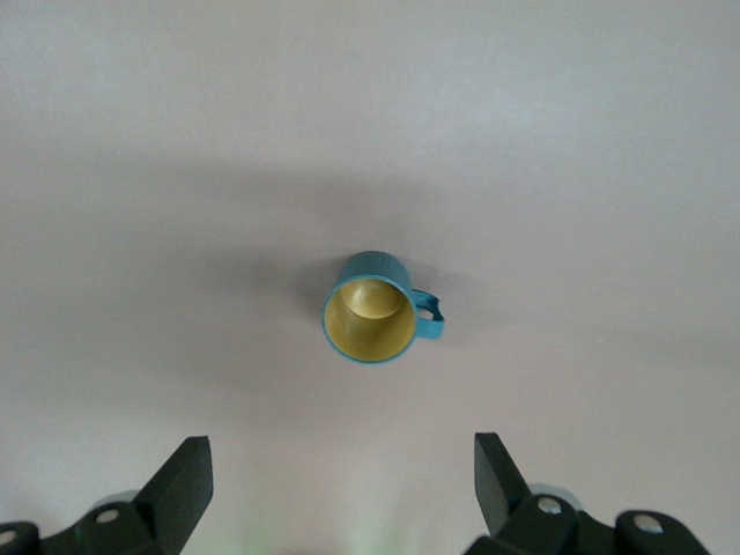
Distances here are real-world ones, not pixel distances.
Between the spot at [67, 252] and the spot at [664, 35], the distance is 24.0 inches.
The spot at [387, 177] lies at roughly 16.9 inches from the camera.
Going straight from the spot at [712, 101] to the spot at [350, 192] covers 13.1 inches.
